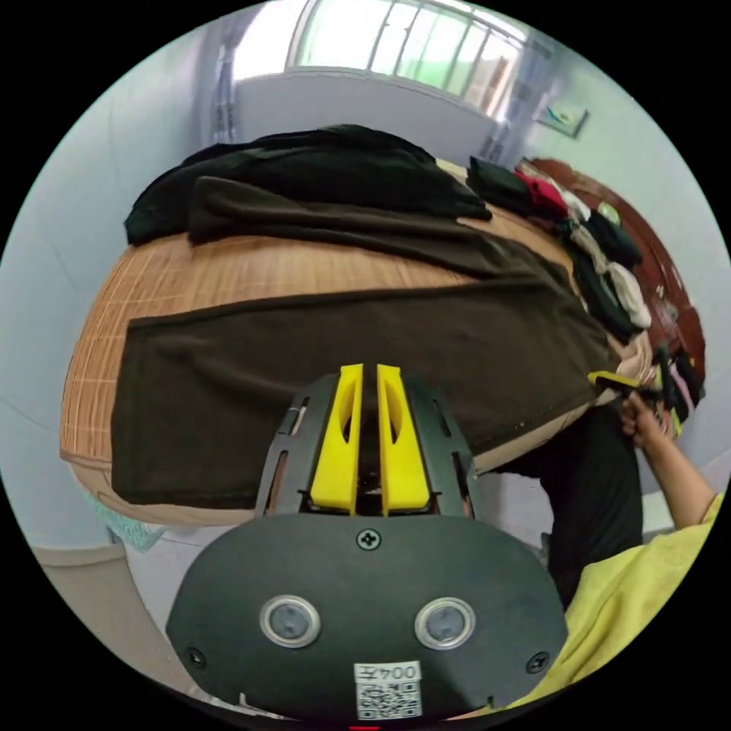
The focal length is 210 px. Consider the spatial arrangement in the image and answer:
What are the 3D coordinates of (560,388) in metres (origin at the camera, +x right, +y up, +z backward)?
(0.371, -0.031, -0.316)

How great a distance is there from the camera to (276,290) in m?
0.30

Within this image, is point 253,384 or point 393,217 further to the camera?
point 393,217

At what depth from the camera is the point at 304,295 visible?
29.0 centimetres

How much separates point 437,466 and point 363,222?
1.557 feet

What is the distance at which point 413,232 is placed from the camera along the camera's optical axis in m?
0.43

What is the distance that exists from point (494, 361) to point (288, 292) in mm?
340

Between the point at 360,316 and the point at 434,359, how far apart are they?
0.12 meters

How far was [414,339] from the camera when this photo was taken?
295 mm

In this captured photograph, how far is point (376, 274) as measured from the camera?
1.170 feet

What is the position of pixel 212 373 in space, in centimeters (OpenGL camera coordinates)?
(-18.0, -0.1, -21.2)

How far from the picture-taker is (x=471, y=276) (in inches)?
15.76

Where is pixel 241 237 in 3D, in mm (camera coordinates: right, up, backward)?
(-264, 279, -349)

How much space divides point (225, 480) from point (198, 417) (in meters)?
0.07

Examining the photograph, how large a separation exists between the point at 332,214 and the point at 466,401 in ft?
1.45

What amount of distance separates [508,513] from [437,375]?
112.0 centimetres

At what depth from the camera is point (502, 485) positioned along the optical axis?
0.88 m

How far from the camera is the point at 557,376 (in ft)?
1.07

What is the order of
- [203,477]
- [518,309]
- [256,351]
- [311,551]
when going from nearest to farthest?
[311,551]
[203,477]
[256,351]
[518,309]

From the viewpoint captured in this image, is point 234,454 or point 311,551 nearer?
point 311,551

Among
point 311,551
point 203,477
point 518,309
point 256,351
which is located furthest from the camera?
point 518,309

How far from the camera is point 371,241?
380mm
